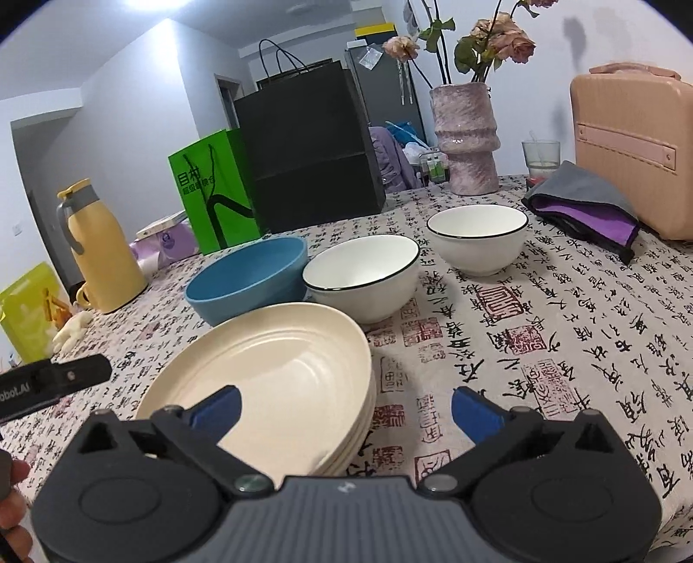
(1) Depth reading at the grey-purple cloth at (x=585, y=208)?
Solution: Maybe 33.6 centimetres.
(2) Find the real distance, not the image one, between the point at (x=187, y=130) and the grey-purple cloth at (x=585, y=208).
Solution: About 319.9 centimetres apart.
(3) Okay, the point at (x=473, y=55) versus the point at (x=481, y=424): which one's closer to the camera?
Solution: Should be the point at (x=481, y=424).
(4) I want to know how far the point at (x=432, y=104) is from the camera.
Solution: Maybe 56.6 centimetres.
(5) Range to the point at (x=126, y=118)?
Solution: Depth: 226.1 centimetres.
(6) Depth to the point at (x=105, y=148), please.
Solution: I'd say 239.9 centimetres.
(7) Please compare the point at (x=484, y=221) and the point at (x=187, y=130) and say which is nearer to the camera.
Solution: Pretty sure it's the point at (x=484, y=221).
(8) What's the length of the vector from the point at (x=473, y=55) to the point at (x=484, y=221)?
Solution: Estimated: 38.5 centimetres.
